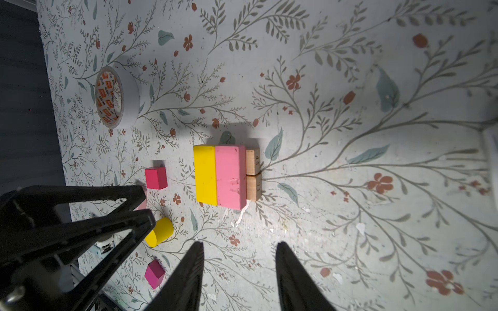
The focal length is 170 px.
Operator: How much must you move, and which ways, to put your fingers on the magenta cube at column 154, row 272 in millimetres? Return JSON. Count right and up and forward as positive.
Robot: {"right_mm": -141, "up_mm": -215, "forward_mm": 115}
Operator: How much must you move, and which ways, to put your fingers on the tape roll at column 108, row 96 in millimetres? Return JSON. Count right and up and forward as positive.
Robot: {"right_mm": -232, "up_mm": 30, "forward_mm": 260}
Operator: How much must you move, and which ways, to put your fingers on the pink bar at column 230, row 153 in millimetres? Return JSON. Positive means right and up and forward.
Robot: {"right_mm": -7, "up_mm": 9, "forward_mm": 89}
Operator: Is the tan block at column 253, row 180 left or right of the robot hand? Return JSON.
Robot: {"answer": "right"}
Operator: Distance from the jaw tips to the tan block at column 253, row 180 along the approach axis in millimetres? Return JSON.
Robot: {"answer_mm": 84}
